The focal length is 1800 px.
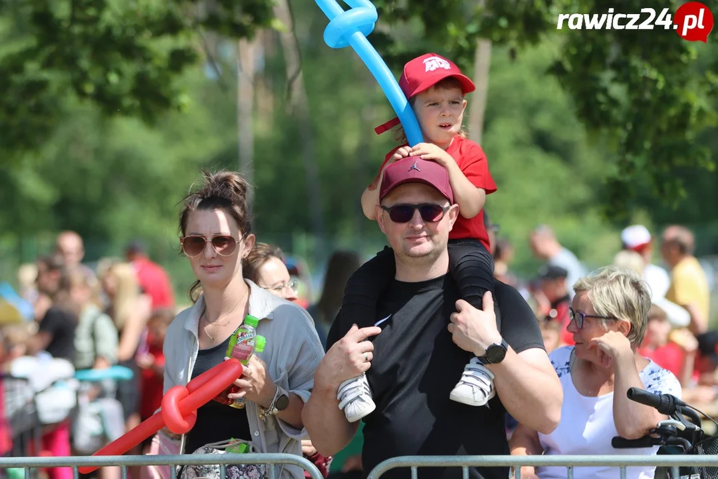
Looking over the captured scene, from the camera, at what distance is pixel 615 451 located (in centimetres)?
770

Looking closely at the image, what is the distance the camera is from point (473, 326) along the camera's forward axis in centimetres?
629

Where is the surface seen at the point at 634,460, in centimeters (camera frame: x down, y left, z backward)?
(76, -94, -614)

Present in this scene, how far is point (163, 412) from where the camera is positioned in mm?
6574

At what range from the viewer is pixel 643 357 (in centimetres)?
834

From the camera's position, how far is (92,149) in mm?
71875

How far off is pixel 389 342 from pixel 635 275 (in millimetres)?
1874

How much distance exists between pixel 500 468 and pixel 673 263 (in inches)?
447

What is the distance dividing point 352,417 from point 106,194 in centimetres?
7062

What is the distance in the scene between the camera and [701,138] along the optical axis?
255 feet

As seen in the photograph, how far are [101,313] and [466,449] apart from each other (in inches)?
474

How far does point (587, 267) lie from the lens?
55.1 meters

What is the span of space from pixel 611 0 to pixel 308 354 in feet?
16.3

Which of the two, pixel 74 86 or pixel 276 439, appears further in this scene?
pixel 74 86

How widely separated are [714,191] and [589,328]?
72469 millimetres

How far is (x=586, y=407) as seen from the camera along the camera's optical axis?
793 centimetres

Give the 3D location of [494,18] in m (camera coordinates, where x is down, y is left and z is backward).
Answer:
(-1.64, -1.01, -13.37)

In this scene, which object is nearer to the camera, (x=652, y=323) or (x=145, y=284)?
(x=652, y=323)

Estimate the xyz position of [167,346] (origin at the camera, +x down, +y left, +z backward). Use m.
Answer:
(0.47, 0.84, -7.91)

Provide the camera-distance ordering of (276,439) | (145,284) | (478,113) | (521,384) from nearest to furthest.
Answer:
(521,384) < (276,439) < (145,284) < (478,113)

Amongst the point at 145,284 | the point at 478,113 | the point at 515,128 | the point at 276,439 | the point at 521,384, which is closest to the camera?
the point at 521,384

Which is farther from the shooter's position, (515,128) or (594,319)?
(515,128)

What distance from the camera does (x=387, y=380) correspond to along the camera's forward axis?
6.66m
